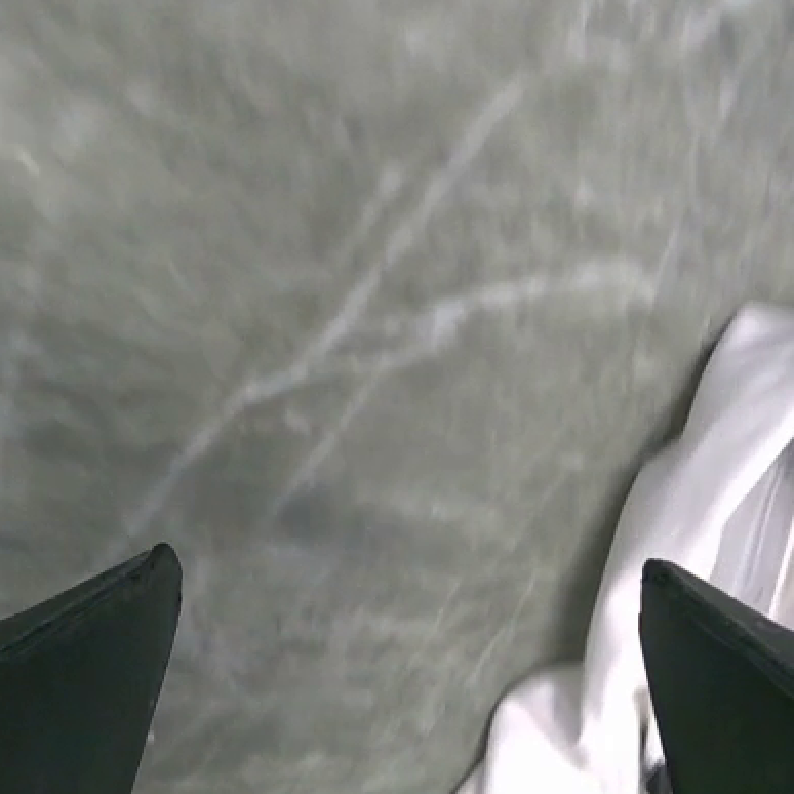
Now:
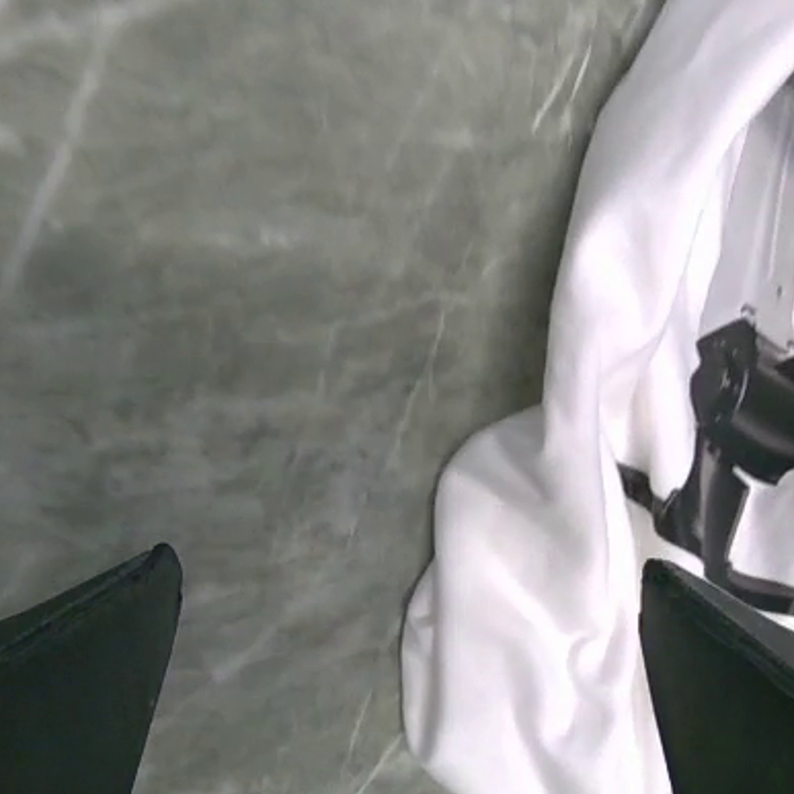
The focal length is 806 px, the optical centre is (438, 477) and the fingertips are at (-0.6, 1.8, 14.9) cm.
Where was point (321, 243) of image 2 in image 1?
[467, 520]
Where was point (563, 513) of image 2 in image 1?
[582, 752]
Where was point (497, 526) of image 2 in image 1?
[534, 750]
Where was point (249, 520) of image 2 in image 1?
[361, 709]
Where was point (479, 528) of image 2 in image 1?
[518, 747]
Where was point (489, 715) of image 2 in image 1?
out of view
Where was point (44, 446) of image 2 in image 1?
[251, 628]
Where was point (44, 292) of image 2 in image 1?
[290, 527]
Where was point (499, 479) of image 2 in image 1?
[545, 713]
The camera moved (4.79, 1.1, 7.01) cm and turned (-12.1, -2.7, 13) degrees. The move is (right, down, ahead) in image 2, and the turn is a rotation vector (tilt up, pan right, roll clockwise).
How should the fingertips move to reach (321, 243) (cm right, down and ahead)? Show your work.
Match in image 1: (467, 520)
Lens distortion: small
Without the rotation = (467, 520) rotated by (12.1, 2.7, -13) degrees = (495, 338)
Disparity in x = 495 - 321 = 174 px
Pixels from centre = 495 - 438 = 57 px
Depth = (focal length × move right - pixels from centre × move ahead) / disparity = (806 × 4.79 - 57 × 7.01) / 174 = (3860.74 - 399.57) / 174 = 3461.17 / 174 = 19.9 cm
Right of the camera = (x - centre x) × depth / focal length = (321 - 438) × 19.9 / 806 = -2.9 cm
Down from the camera = (y - centre y) × depth / focal length = (243 - 477) × 19.9 / 806 = -5.8 cm
From the fingertips = (right, down, depth) - fingertips = (-2.9, -5.8, 19.9) - (-0.6, 1.8, 14.9) = (-2.3, -7.6, 5.0) cm
Between the fingers? no
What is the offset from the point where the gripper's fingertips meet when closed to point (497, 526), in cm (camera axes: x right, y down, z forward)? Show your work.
Match in image 1: (534, 750)
Lens distortion: small
Without the rotation = (534, 750) rotated by (12.1, 2.7, -13) degrees = (606, 542)
Disparity in x = 606 - 497 = 109 px
Pixels from centre = 606 - 438 = 168 px
Depth = (focal length × move right - pixels from centre × move ahead) / disparity = (806 × 4.79 - 168 × 7.01) / 109 = (3860.74 - 1177.68) / 109 = 2683.06 / 109 = 24.6 cm
Right of the camera = (x - centre x) × depth / focal length = (497 - 438) × 24.6 / 806 = 1.8 cm
Down from the camera = (y - centre y) × depth / focal length = (526 - 477) × 24.6 / 806 = 1.5 cm
From the fingertips = (right, down, depth) - fingertips = (1.8, 1.5, 24.6) - (-0.6, 1.8, 14.9) = (2.4, -0.3, 9.7) cm
Between the fingers? no
